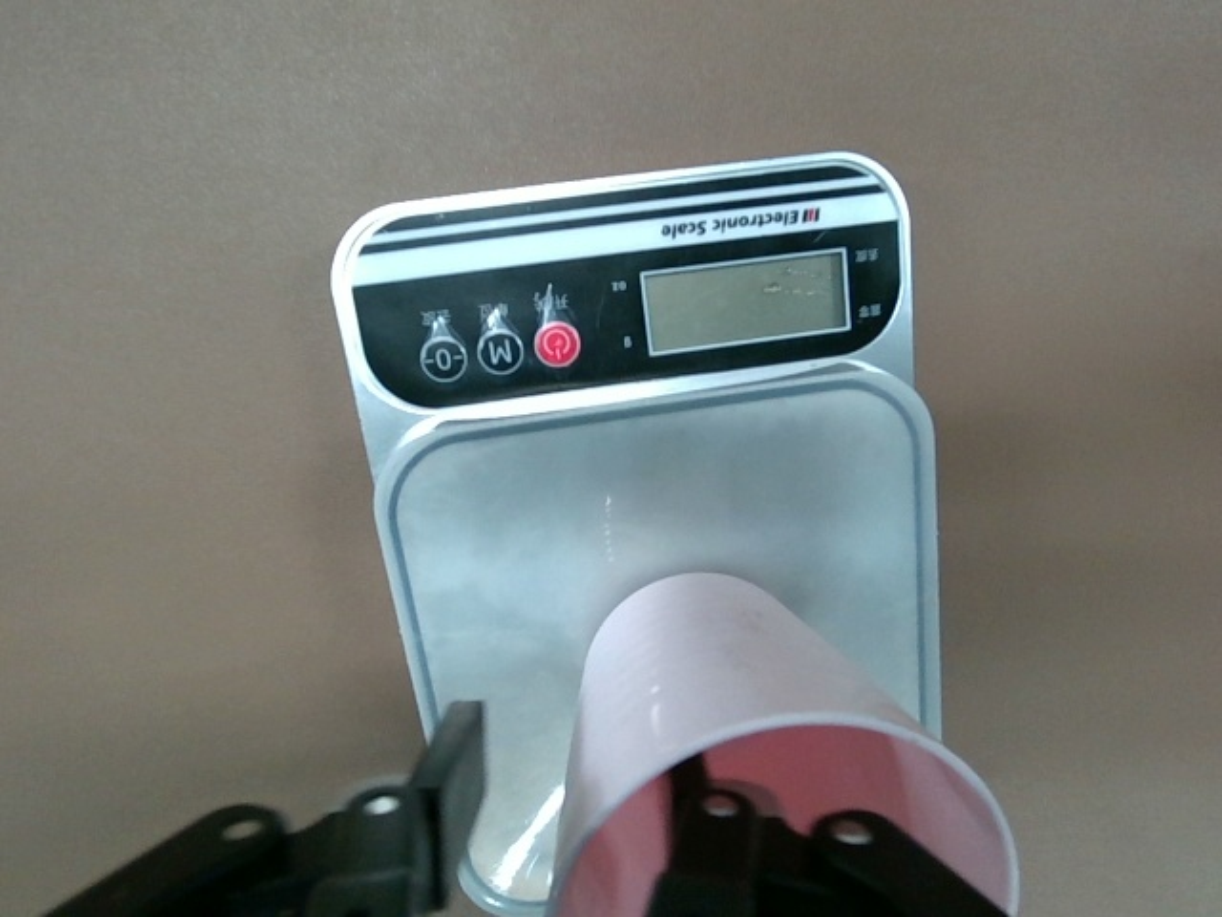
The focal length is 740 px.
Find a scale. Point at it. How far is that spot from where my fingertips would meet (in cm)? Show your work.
Where the fingertips would meet: at (570, 746), depth ~ 16.4 cm
Scale: at (634, 381), depth ~ 20.1 cm
Forward = object depth - fingertip depth = 20.1 - 16.4 = 3.7 cm
Right of the fingertips ~ 1.5 cm
Down from the fingertips ~ -8.5 cm
Total distance = sqrt(forward**2 + right**2 + down**2) = sqrt(3.7**2 + 1.5**2 + (-8.5)**2) = 9.4 cm
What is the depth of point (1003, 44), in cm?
20.4
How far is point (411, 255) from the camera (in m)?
0.188
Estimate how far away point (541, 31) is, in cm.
19.2
